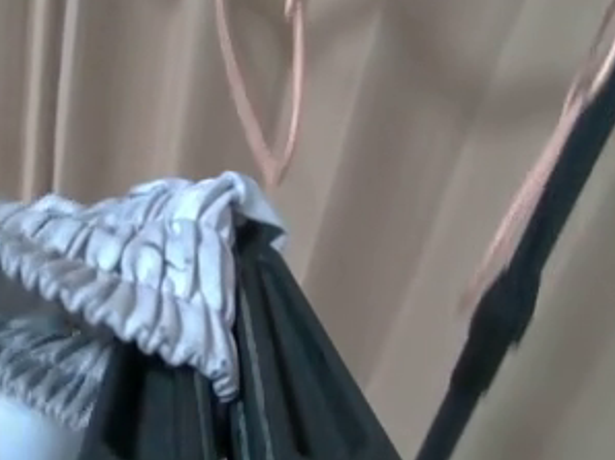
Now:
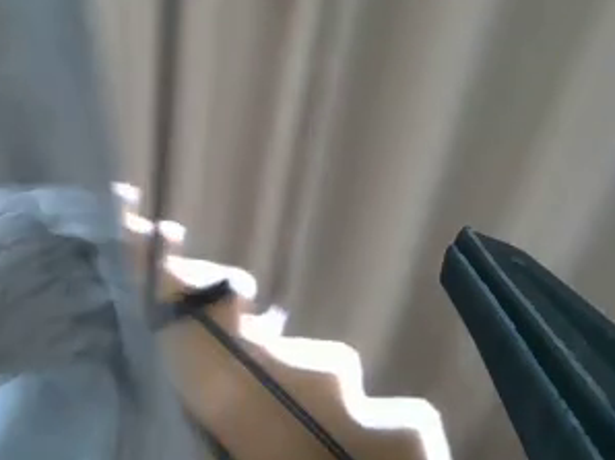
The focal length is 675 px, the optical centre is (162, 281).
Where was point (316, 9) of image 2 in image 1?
[32, 181]
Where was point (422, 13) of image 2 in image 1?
[120, 190]
